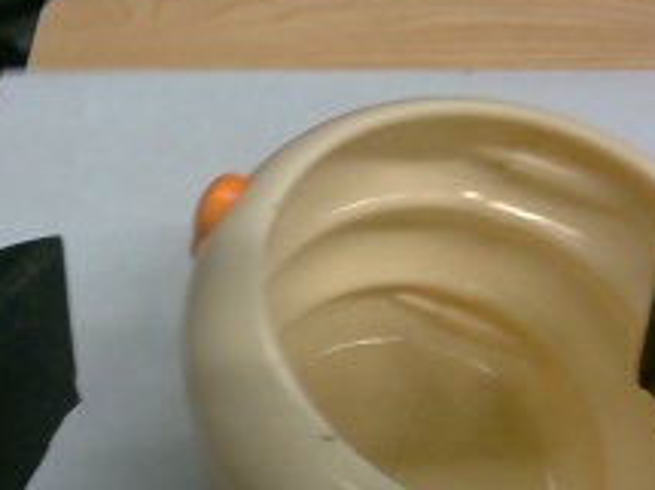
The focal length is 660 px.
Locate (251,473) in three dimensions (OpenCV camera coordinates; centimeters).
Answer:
(-1.0, 3.1, 8.9)

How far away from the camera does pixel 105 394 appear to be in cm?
19.1

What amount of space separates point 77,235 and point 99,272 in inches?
0.70

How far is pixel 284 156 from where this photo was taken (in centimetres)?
11.9

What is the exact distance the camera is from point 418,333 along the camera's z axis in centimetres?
19.6

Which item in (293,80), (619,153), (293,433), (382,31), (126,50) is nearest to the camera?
(293,433)

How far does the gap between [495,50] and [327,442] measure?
11.60 inches

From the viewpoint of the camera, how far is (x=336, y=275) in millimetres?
172

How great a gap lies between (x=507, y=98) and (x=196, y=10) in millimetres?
165

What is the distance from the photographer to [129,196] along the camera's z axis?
236 millimetres

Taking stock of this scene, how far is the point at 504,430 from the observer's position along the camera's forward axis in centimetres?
18.8

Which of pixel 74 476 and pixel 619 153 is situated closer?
pixel 619 153

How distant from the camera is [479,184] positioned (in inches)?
5.96

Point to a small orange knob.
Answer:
(220, 202)

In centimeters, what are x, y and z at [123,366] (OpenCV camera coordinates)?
(-6.2, 3.7, 19.6)

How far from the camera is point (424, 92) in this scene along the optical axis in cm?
28.5

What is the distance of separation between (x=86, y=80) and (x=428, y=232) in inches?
6.92

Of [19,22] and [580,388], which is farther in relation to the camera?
[19,22]
